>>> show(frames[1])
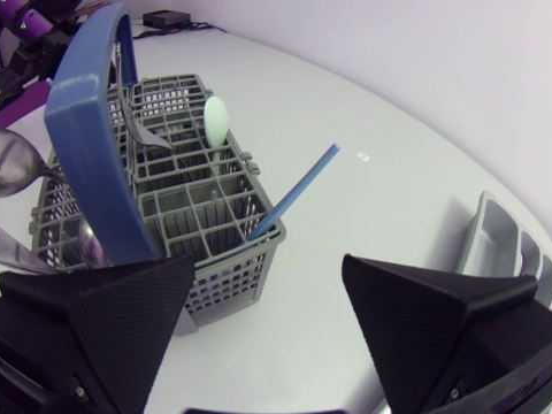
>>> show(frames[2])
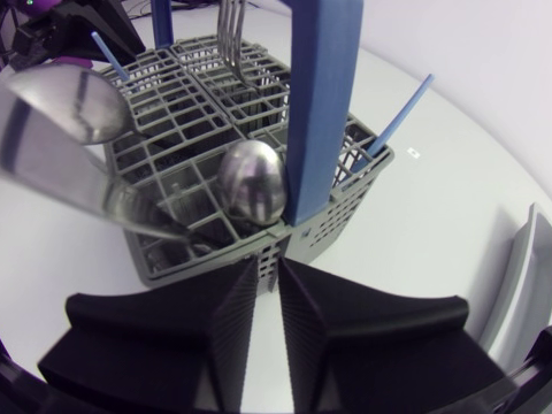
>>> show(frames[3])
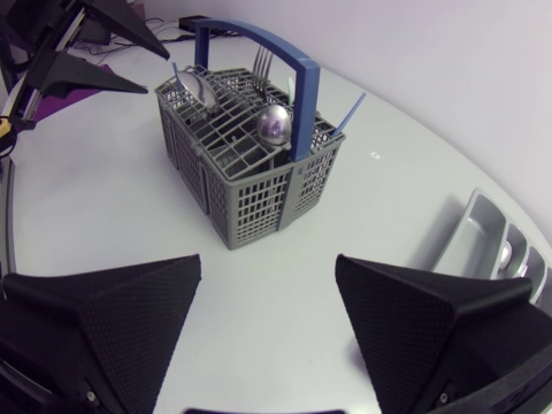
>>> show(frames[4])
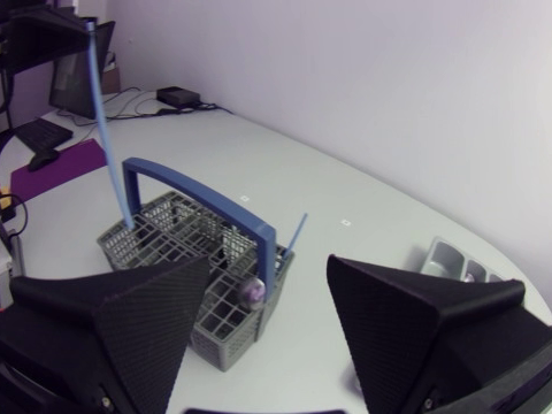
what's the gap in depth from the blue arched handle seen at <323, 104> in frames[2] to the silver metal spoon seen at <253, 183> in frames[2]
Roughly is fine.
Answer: 0.02 m.
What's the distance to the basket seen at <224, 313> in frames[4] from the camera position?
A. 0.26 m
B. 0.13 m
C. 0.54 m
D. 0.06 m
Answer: A.
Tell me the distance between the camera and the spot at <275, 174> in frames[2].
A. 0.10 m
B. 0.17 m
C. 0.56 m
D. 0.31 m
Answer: A.
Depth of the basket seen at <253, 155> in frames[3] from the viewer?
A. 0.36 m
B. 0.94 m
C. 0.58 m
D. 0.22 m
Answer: D.
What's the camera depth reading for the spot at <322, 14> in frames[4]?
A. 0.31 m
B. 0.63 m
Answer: B.
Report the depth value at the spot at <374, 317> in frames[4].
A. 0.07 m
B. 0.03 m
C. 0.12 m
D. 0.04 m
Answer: A.
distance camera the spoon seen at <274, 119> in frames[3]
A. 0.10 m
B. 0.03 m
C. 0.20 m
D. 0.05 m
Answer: C.
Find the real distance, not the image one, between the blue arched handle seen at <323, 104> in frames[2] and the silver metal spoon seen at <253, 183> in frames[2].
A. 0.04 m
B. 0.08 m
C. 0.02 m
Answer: A.
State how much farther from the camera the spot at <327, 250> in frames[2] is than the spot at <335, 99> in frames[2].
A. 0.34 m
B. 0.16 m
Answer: B.
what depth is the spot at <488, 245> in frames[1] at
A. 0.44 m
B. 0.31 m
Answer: B.
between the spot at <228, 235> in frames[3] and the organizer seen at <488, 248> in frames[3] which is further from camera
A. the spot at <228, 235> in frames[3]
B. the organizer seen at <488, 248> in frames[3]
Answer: B.
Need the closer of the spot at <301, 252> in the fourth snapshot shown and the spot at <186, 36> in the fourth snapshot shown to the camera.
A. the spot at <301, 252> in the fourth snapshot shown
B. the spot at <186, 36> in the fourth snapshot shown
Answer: A.
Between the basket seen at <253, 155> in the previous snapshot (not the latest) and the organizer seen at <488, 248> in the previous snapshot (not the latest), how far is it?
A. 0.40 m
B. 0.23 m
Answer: A.
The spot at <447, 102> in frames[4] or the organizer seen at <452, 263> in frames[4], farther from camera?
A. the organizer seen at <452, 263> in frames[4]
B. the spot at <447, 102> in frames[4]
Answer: B.
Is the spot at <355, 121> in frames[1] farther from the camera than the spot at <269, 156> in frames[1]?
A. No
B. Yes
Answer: B.
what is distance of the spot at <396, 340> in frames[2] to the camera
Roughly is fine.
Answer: 0.04 m.
